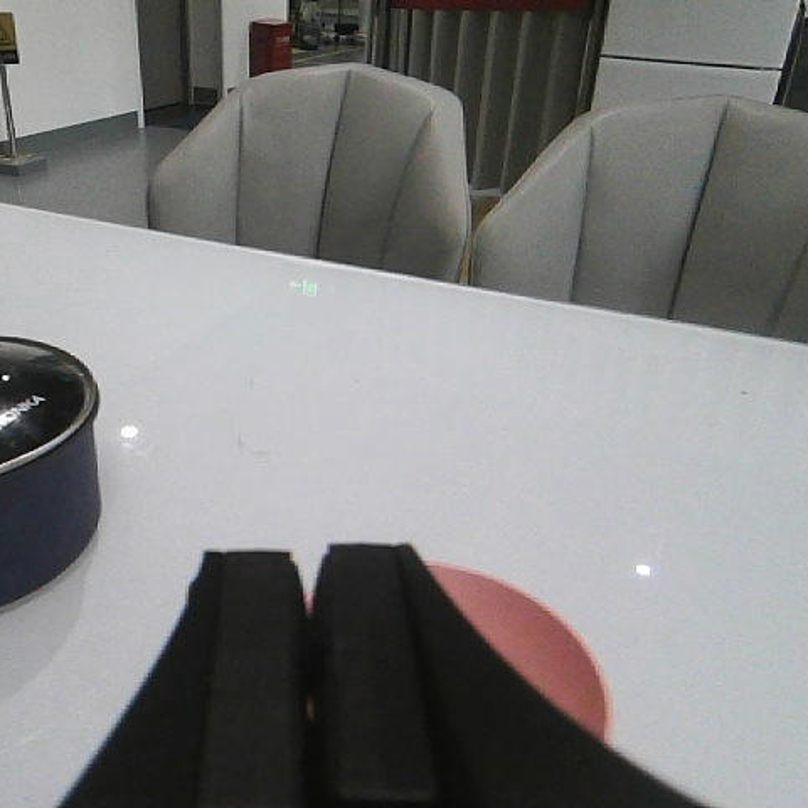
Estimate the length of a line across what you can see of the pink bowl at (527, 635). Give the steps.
Physical span: about 8.7 cm
Edges: (461, 567), (609, 715)
Span in pixels = sqrt((609 - 461)^2 + (715 - 567)^2) = 209 px
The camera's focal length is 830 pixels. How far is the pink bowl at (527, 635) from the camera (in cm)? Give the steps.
Depth = focal length * physical span / span in pixels = 830 * 8.7 / 209 = 34.6 cm
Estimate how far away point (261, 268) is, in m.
0.928
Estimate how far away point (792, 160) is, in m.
0.973
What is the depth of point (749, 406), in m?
0.660
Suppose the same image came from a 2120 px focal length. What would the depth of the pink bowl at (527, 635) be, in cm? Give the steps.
Depth = focal length * physical span / span in pixels = 2120 * 8.7 / 209 = 88.2 cm
